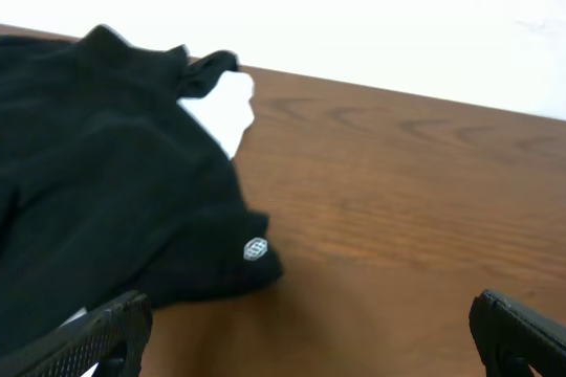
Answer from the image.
Query: What is the projected distance from the fingertips to the small white label along the approach direction, in cm? Answer in a sentence.
Result: The approach-axis offset between the TCP and the small white label is 17.5cm.
Query: Tell me the sideways offset of the black garment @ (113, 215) relative to the end effector. I need it in cm. Answer in a sentence.
Result: To line the gripper up with the black garment, it needs to move 15.3cm to the left.
Query: What is the projected distance from the fingertips to the black garment along the approach direction, in cm? Answer in a sentence.
Result: The forward distance from the fingertips along the gripper's axis to the black garment is 15.3cm.
